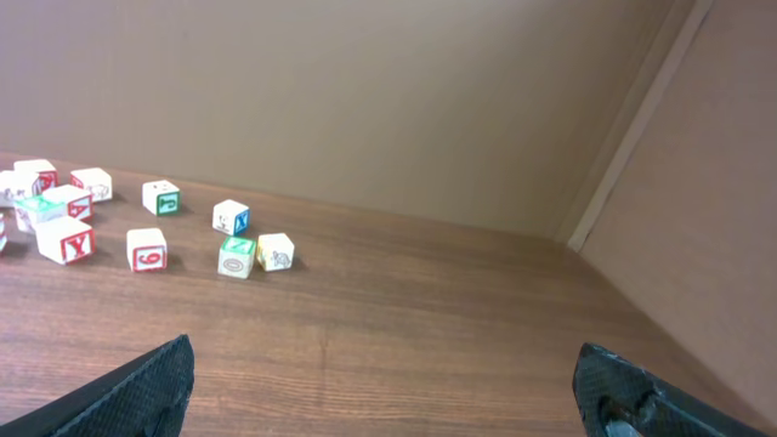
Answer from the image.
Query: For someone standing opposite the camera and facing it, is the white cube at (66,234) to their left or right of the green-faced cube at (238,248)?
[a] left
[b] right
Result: [b] right
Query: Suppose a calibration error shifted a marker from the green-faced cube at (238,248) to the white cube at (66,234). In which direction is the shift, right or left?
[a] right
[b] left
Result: [b] left
